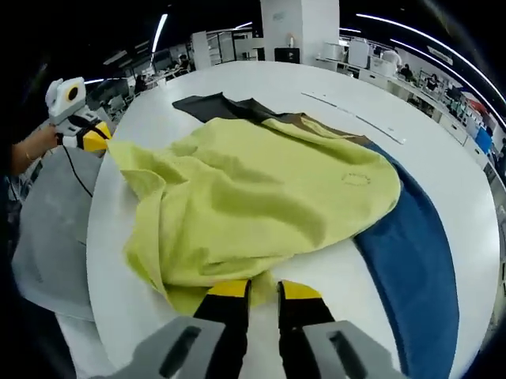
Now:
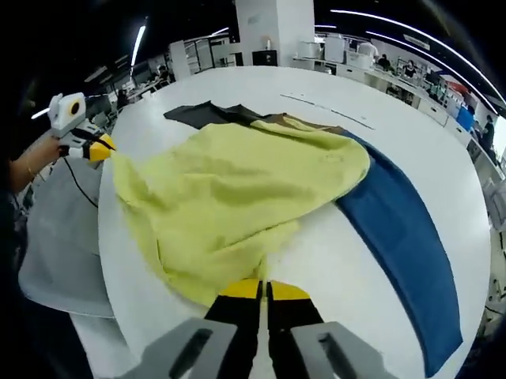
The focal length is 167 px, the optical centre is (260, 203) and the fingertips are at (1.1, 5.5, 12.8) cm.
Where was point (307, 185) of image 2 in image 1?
[323, 207]
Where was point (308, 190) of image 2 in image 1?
[325, 215]
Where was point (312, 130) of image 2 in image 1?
[334, 137]
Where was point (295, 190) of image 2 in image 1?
[308, 211]
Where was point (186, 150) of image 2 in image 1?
[187, 143]
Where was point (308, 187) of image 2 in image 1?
[325, 210]
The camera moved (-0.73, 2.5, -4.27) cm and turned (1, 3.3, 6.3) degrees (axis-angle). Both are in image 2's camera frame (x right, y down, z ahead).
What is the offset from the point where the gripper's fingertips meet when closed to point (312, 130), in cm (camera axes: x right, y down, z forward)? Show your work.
In image 1: (334, 137)
Lens distortion: too large to triangulate
Estimated depth ≈ 26.8 cm
Right of the camera ≈ 9.2 cm
Down from the camera ≈ -12.9 cm
From the fingertips = (right, down, depth) - fingertips = (9.2, -12.9, 26.8) - (1.1, 5.5, 12.8) = (8.1, -18.4, 14.0) cm
Between the fingers? no
